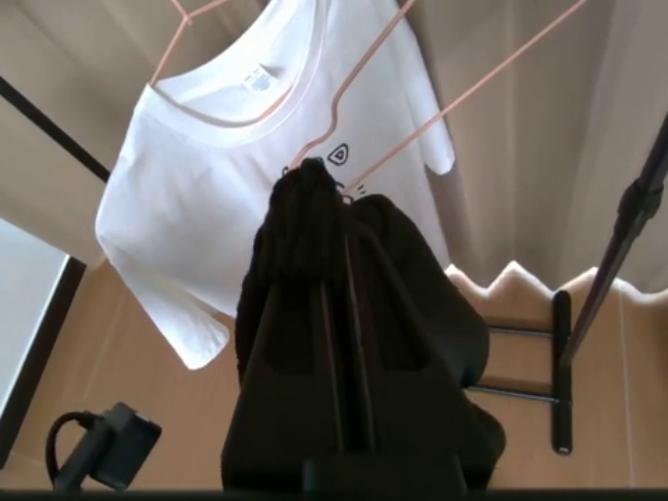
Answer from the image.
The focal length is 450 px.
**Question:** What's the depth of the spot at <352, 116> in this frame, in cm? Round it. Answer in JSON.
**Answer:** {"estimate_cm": 60}

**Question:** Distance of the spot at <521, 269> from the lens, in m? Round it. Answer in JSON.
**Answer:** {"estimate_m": 1.30}

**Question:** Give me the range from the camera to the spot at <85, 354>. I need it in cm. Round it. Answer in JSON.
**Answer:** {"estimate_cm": 167}

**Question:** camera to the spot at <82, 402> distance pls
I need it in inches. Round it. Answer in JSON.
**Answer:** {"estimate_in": 62}

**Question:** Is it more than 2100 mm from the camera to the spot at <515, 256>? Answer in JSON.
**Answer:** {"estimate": false}

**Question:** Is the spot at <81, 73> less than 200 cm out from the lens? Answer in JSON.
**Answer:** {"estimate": true}

